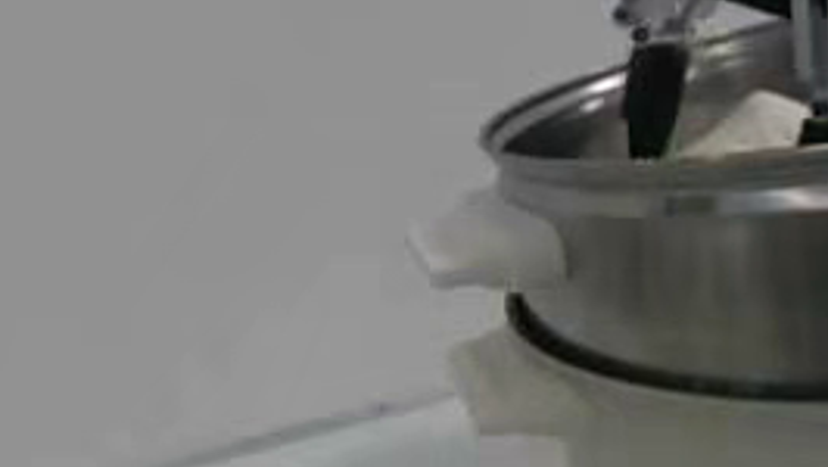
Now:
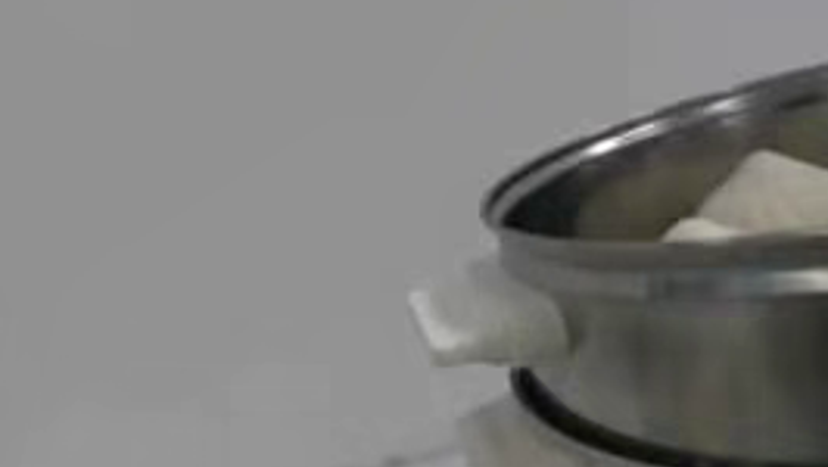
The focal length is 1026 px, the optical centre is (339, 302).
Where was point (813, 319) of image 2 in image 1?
[810, 237]
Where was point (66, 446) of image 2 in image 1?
[54, 388]
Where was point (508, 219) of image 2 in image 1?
[509, 146]
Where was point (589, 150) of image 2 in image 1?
[591, 88]
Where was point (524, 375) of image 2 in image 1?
[519, 302]
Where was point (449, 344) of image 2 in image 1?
[446, 266]
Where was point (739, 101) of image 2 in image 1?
[739, 44]
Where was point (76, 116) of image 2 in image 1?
[68, 53]
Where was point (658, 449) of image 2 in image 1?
[651, 373]
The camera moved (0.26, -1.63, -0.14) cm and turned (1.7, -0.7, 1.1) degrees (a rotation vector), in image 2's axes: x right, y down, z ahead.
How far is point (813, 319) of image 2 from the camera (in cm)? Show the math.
Same point in image 1: (810, 237)
Lens distortion: small
Corrected for the turn = (810, 237) rotated by (-1.7, 0.7, -1.1) degrees = (823, 258)
Shift in y = 258 - 319 = -61 px
Pixels from centre = 258 - 302 = -44 px
Depth = (focal length * move down - pixels from centre * move ahead) / shift = (1026 * (-1.63) - (-44) * (-0.14)) / (-61) = (-1672.38 - 6.16) / (-61) = -1678.54 / (-61) = 27.5 cm
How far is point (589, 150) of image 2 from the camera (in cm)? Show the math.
Same point in image 1: (591, 88)
Lens distortion: small
Corrected for the turn = (591, 88) rotated by (-1.7, 0.7, -1.1) degrees = (599, 114)
Shift in y = 114 - 150 = -36 px
Pixels from centre = 114 - 302 = -188 px
Depth = (focal length * move down - pixels from centre * move ahead) / shift = (1026 * (-1.63) - (-188) * (-0.14)) / (-36) = (-1672.38 - 26.32) / (-36) = -1698.7 / (-36) = 47.2 cm
